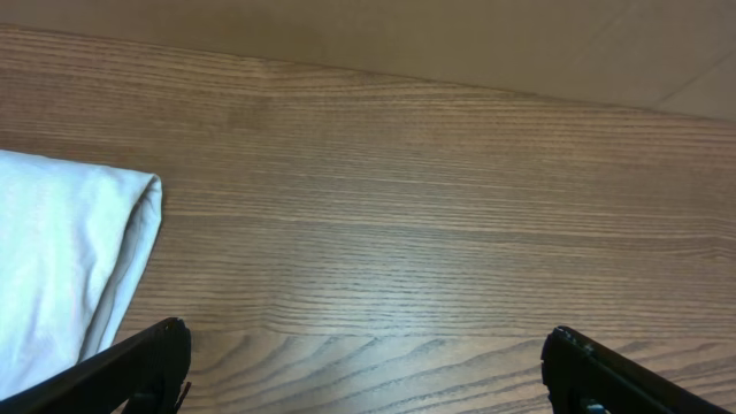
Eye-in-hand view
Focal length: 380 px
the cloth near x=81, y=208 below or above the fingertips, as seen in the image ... above
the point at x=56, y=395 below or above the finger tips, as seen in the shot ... below
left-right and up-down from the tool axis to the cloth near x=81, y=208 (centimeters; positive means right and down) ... [-18.1, 3.0]
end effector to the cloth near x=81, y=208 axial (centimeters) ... 13.7
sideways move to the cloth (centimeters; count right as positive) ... -18.1
